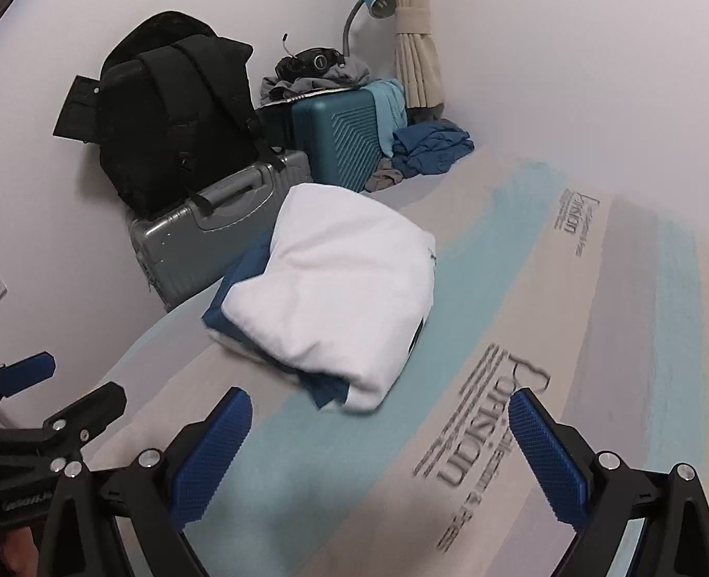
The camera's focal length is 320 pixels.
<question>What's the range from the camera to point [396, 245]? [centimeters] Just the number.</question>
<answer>35.2</answer>
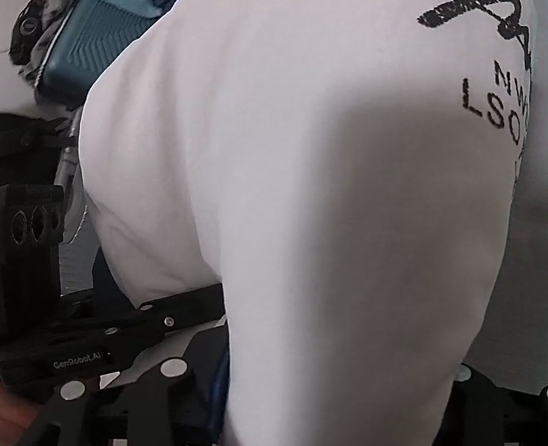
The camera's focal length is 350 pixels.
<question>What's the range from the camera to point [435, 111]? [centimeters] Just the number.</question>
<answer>6.4</answer>
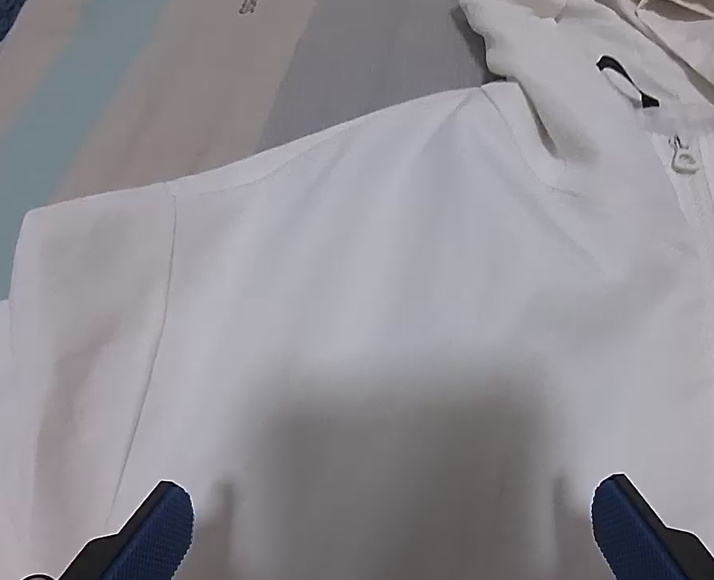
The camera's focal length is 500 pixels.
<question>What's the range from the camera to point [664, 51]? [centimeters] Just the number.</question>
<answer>23.8</answer>
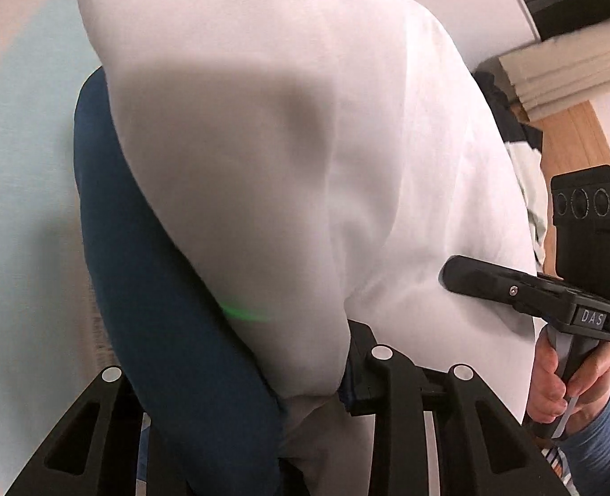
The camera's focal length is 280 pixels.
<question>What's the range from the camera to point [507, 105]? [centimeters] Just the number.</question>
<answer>76.5</answer>
